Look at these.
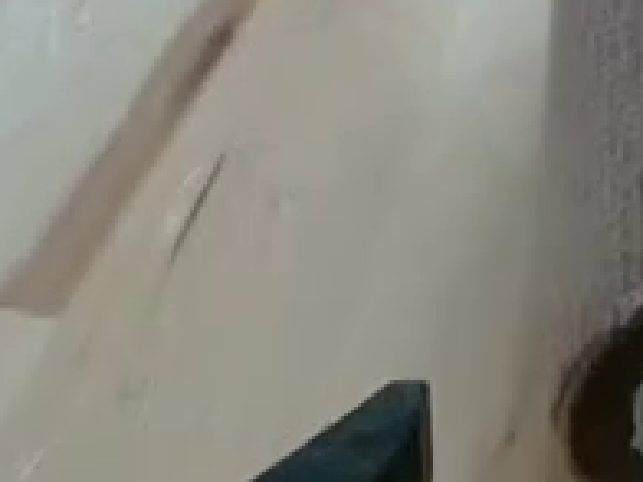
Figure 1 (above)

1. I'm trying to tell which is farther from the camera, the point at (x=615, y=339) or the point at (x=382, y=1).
point at (x=382, y=1)
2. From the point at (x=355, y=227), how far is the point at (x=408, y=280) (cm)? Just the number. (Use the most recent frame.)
1.3
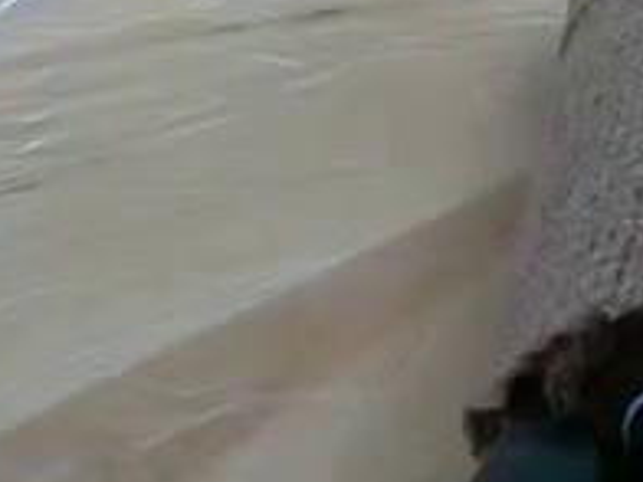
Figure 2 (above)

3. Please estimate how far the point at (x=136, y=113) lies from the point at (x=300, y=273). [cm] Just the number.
3.1
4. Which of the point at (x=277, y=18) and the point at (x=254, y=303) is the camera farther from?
point at (x=277, y=18)
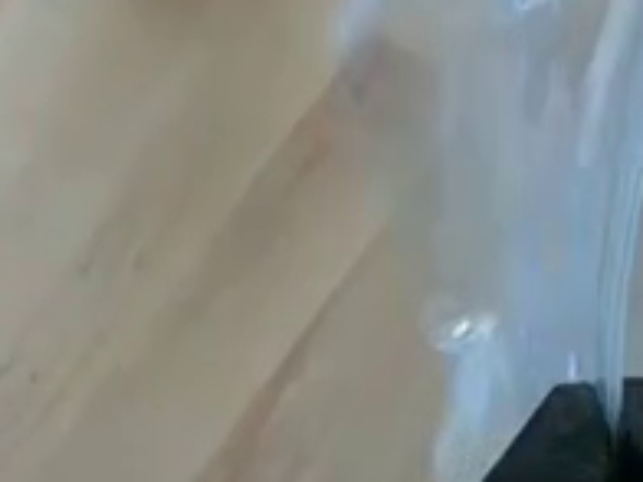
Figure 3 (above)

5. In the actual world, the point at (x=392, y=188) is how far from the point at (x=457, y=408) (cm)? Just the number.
6.6
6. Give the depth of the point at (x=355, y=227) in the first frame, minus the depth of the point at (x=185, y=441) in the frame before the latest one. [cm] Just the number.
4.4
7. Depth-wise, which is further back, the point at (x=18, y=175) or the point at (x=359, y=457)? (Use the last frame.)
point at (x=18, y=175)
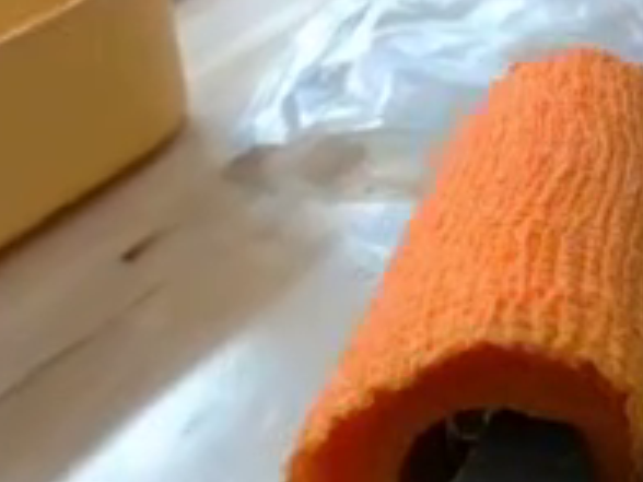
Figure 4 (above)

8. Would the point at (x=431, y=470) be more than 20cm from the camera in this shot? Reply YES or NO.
NO.
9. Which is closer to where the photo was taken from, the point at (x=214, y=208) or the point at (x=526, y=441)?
point at (x=526, y=441)
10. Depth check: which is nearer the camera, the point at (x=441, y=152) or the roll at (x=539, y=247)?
roll at (x=539, y=247)
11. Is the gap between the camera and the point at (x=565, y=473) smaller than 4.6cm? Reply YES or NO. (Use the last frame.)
NO.
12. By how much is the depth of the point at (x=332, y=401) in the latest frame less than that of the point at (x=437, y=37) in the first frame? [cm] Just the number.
10.3
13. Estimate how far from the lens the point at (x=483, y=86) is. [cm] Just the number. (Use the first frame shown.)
18.6
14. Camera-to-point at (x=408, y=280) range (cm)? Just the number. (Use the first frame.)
15.5
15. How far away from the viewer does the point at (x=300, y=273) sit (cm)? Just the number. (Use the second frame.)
13.6
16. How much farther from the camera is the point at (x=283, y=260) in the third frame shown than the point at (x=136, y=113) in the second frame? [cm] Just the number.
15.9
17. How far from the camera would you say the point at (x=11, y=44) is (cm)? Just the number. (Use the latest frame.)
38.9
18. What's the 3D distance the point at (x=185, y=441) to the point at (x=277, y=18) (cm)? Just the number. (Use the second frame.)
7.0
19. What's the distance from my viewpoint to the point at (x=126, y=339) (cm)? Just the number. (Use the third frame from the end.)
12.4
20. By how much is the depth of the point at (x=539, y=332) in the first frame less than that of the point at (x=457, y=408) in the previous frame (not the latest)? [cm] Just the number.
11.4
